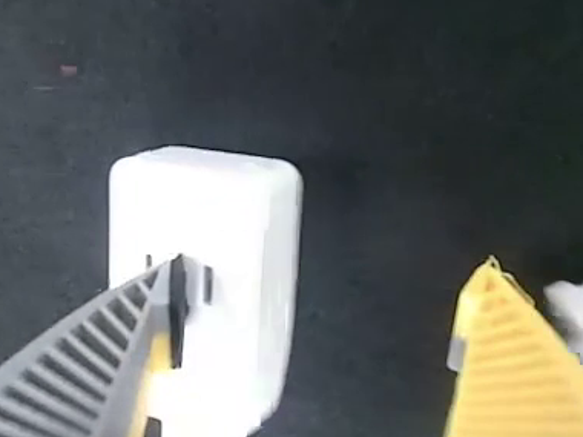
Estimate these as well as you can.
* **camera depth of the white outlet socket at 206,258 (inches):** 4.7
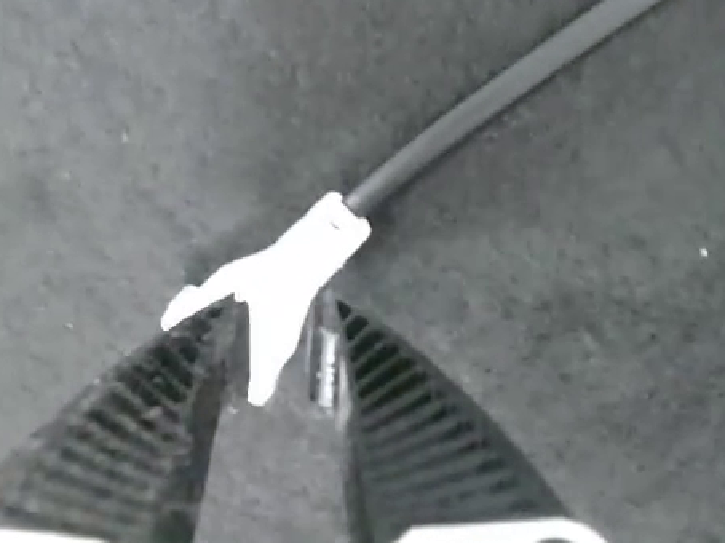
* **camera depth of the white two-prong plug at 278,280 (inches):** 5.0
